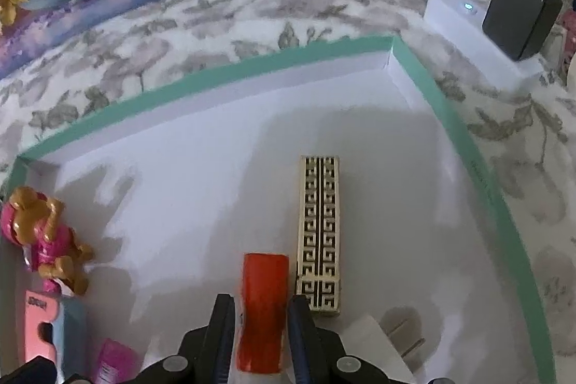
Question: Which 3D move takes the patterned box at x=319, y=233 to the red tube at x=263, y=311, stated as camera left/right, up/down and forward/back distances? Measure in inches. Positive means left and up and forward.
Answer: [+1.0, -1.2, -0.8]

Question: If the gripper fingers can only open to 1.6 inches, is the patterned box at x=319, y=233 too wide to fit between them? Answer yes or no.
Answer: no

